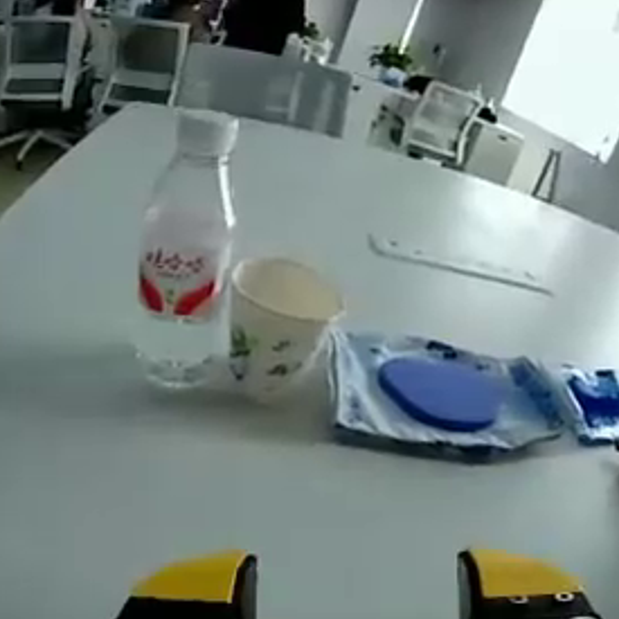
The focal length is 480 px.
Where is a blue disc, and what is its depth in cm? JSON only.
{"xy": [440, 395], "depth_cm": 36.4}
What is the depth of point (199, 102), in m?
0.978
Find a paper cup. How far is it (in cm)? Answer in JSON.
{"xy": [280, 323], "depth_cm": 26.9}
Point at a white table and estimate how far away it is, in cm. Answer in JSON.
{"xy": [28, 487], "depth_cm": 20.4}
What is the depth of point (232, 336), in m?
0.292
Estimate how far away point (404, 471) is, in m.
0.306
